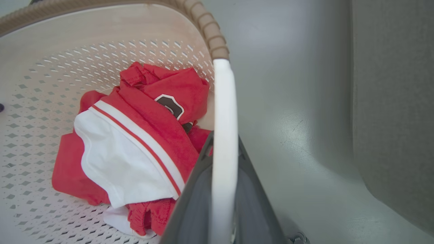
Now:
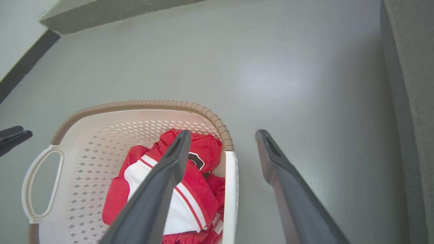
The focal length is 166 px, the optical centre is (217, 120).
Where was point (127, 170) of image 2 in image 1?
[77, 120]
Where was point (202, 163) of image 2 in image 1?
[181, 110]
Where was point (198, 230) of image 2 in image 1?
[175, 197]
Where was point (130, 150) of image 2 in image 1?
[83, 98]
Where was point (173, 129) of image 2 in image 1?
[137, 63]
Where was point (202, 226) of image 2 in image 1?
[180, 192]
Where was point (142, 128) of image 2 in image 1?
[95, 65]
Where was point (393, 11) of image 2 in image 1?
out of view
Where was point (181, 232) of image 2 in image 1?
[152, 200]
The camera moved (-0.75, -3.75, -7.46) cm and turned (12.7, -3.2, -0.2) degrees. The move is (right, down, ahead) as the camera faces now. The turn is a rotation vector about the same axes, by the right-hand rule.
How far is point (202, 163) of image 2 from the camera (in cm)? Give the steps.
Match in image 1: (181, 110)
Lens distortion: small
Corrected for the turn = (181, 110) rotated by (-12.7, 3.2, 0.2) degrees = (190, 147)
Parallax in y = 147 - 163 = -16 px
Pixels from centre = 147 - 120 = 27 px
Depth = (focal length * move down - pixels from centre * move ahead) / parallax = (166 * (-3.75) - 27 * (-7.46)) / (-16) = (-622.5 - (-201.42)) / (-16) = -421.08 / (-16) = 26.3 cm
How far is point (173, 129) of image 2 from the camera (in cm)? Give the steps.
Match in image 1: (137, 63)
Lens distortion: small
Corrected for the turn = (137, 63) rotated by (-12.7, 3.2, 0.2) degrees = (152, 102)
Parallax in y = 102 - 129 = -27 px
Pixels from centre = 102 - 120 = -18 px
Depth = (focal length * move down - pixels from centre * move ahead) / parallax = (166 * (-3.75) - (-18) * (-7.46)) / (-27) = (-622.5 - 134.28) / (-27) = -756.78 / (-27) = 28.0 cm
